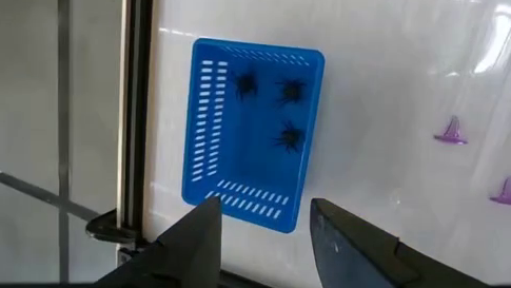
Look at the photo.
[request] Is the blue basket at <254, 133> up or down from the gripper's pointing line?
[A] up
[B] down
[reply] B
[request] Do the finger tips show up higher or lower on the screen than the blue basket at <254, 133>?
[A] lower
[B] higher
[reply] A
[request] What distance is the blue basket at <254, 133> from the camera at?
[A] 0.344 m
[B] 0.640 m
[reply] A
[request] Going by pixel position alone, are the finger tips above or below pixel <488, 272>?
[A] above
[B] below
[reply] A
